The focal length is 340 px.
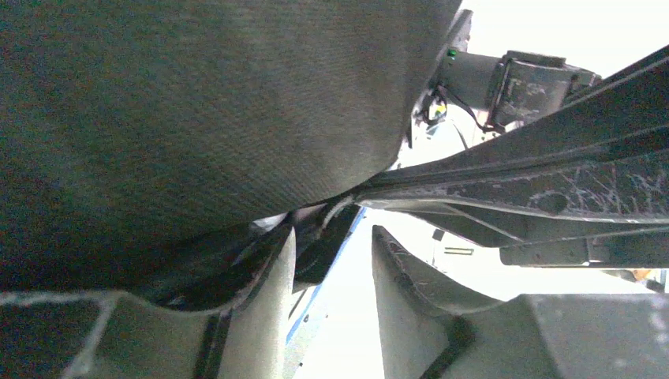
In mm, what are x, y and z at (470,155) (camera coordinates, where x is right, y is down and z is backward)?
(56, -15, -142)

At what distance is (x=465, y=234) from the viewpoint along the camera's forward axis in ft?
0.586

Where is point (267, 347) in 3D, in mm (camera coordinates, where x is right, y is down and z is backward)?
(-17, 40, -85)

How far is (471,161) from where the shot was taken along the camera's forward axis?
0.462 feet

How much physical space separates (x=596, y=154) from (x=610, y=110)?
15 millimetres

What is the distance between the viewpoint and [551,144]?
0.412 ft

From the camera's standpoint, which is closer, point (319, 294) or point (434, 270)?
point (434, 270)

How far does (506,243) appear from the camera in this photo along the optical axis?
0.561ft

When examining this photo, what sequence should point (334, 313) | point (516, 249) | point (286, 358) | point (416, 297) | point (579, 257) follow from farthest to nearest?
1. point (334, 313)
2. point (286, 358)
3. point (516, 249)
4. point (579, 257)
5. point (416, 297)

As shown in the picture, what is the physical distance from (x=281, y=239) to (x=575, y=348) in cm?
10.0

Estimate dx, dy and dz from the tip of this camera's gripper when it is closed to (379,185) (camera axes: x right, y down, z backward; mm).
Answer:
(22, -20, -9)

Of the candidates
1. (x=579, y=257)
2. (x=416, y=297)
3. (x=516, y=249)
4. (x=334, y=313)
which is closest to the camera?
(x=416, y=297)

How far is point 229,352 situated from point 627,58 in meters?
0.813

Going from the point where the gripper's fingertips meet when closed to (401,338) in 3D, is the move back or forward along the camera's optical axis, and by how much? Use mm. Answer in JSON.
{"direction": "back", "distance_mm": 73}

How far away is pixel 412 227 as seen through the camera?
1.912 ft

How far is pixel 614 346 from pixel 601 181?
0.106 metres

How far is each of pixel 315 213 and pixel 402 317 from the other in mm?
93

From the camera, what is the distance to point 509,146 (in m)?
0.135

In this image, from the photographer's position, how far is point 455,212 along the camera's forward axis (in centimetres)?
17.1

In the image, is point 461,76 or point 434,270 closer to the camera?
point 434,270

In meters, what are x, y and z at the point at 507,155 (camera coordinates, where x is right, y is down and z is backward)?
(0.068, -0.014, -0.134)

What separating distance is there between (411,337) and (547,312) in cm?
3.9

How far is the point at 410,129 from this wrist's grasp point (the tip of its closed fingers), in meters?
0.281

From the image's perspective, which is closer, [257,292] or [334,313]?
[257,292]

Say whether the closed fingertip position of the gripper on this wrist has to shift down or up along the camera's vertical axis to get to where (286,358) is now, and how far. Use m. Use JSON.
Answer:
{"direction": "down", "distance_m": 0.127}

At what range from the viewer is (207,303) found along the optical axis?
0.068m

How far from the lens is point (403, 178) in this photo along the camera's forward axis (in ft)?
0.501
